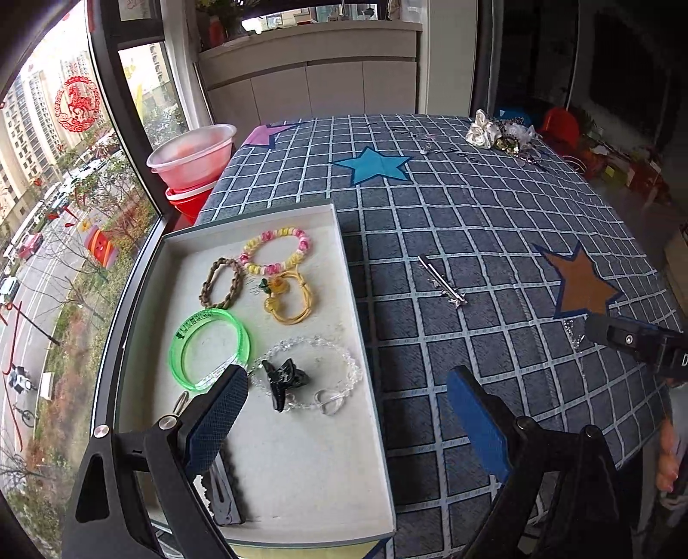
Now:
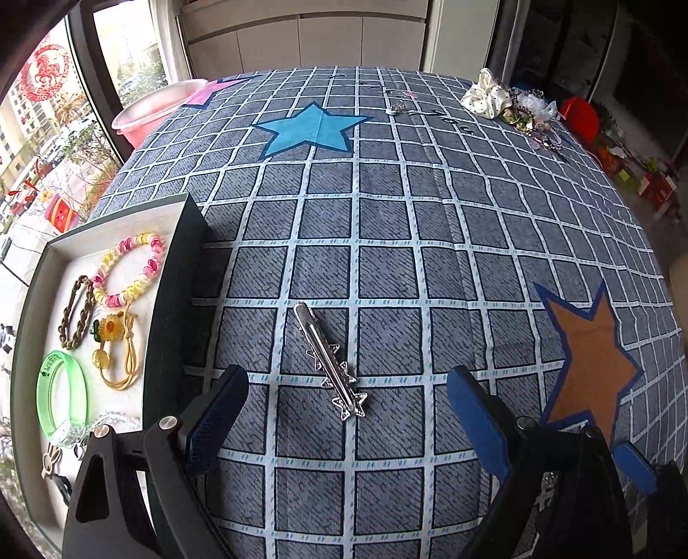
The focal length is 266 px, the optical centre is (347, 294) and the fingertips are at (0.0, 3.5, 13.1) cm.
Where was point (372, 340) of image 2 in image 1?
[457, 271]
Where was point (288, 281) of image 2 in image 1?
[404, 249]
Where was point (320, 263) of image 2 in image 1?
[418, 239]
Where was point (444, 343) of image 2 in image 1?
[493, 271]
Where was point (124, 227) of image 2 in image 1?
[261, 223]
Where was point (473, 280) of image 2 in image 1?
[498, 243]
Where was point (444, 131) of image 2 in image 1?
[460, 163]
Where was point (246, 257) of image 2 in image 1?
[373, 239]
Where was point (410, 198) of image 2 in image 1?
[454, 206]
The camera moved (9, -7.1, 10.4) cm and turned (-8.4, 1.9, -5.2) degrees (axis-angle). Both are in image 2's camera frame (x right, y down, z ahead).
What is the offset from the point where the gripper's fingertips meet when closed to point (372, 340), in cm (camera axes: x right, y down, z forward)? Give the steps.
Same point in image 1: (457, 271)
Lens distortion: small
Without the rotation = (457, 271) rotated by (8.4, -1.9, 5.2) degrees = (452, 241)
Parallax in y = 241 − 340 = -99 px
Pixels from centre = 241 − 294 = -53 px
Depth = (focal length × move down − pixels from centre × move ahead) / parallax = (266 × (-7.1) − (-53) × 10.4) / (-99) = (-1888.6 − (-551.2)) / (-99) = -1337.4 / (-99) = 13.5 cm
Right of the camera = (x − centre x) × depth / focal length = (372 − 347) × 13.5 / 266 = 1.3 cm
Down from the camera = (y − centre y) × depth / focal length = (340 − 294) × 13.5 / 266 = 2.3 cm
Offset = (right, down, depth) − fingertips = (1.3, 2.3, 13.5) − (0.0, 3.5, 13.1) = (1.3, -1.2, 0.4) cm
Between the fingers? maybe
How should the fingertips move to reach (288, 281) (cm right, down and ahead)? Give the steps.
Same point in image 1: (404, 249)
Lens distortion: small
Without the rotation = (404, 249) rotated by (8.4, -1.9, 5.2) degrees = (402, 213)
Parallax in x = 402 − 288 = 114 px
Pixels from centre = 402 − 347 = 55 px
Depth = (focal length × move right − pixels from centre × move ahead) / parallax = (266 × 9 − 55 × 10.4) / 114 = (2394 − 572) / 114 = 1822 / 114 = 16.0 cm
Right of the camera = (x − centre x) × depth / focal length = (288 − 347) × 16.0 / 266 = -3.5 cm
Down from the camera = (y − centre y) × depth / focal length = (281 − 294) × 16.0 / 266 = -0.8 cm
Offset = (right, down, depth) − fingertips = (-3.5, -0.8, 16.0) − (0.0, 3.5, 13.1) = (-3.5, -4.3, 2.9) cm
Between the fingers? no
